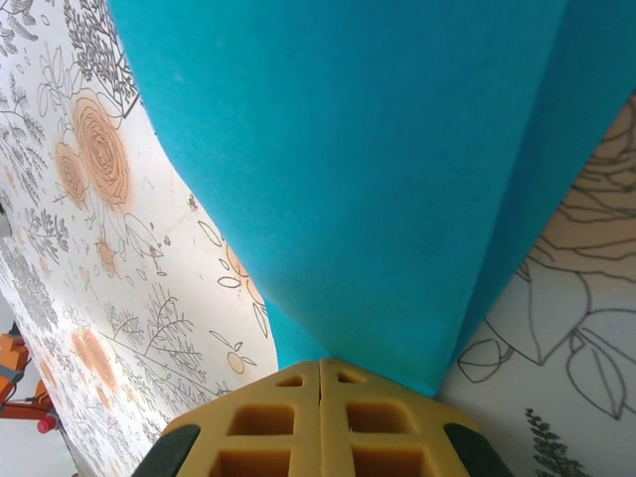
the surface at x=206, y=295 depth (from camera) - 123 mm.
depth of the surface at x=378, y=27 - 48 mm.
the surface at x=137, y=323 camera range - 177 mm.
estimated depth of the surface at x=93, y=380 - 292 mm.
